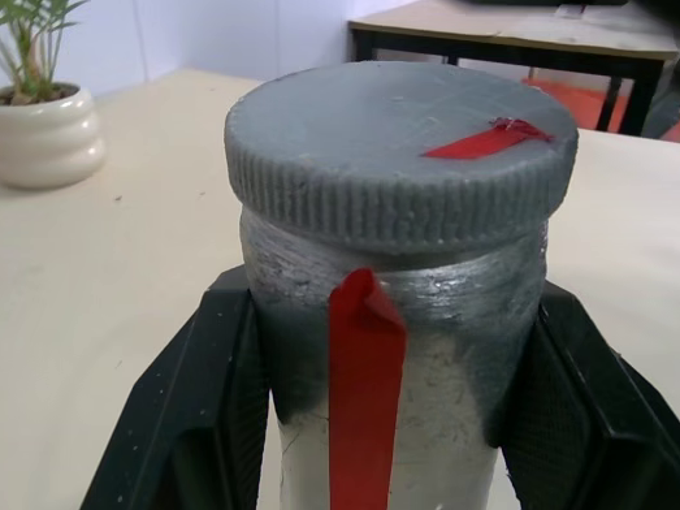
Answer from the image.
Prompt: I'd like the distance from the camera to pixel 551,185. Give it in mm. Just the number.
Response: 60

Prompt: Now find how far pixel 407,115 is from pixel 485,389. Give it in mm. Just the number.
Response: 40

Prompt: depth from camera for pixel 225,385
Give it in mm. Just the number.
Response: 64

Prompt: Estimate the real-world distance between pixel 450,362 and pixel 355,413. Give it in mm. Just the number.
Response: 14

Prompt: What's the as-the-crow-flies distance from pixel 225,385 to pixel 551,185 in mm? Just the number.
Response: 46

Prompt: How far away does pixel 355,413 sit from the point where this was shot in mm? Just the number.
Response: 68

